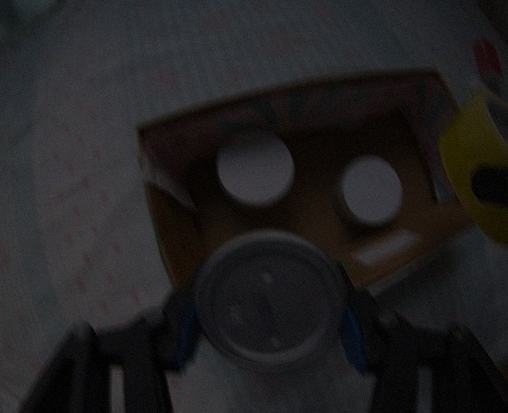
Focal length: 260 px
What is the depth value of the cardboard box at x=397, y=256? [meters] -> It's about 0.195 meters away.
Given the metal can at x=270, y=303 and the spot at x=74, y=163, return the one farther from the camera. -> The spot at x=74, y=163, by depth.
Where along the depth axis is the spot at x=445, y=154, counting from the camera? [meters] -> Approximately 0.119 meters.
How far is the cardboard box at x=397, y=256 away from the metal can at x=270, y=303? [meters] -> Somewhere around 0.163 meters.
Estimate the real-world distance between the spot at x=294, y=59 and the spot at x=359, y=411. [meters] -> They're about 0.484 meters apart.
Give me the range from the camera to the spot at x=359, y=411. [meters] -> Approximately 0.243 meters.
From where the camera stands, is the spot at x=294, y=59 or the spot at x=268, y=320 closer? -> The spot at x=268, y=320 is closer to the camera.
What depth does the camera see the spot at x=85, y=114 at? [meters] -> The camera is 0.291 meters from the spot at x=85, y=114.
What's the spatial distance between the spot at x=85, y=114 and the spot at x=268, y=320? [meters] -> ~0.360 meters
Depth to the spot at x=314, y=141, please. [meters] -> The depth is 0.290 meters.
